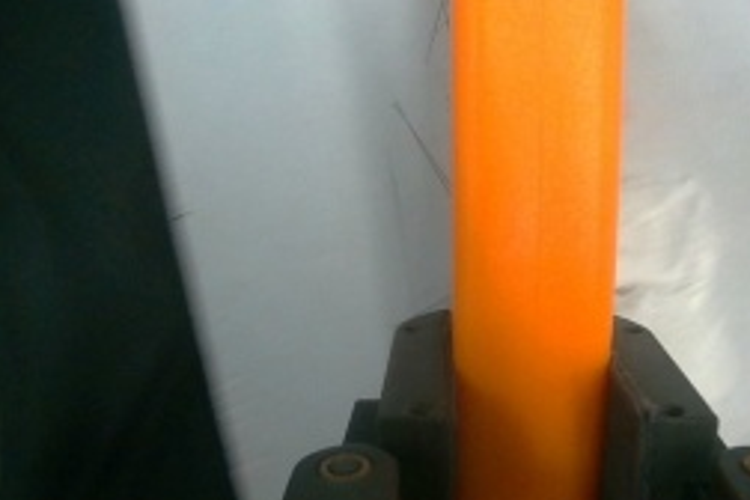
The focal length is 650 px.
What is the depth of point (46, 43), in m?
0.16
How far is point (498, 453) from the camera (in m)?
0.09
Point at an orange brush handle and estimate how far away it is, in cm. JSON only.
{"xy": [537, 25], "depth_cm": 7.8}
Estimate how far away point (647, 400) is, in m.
0.08
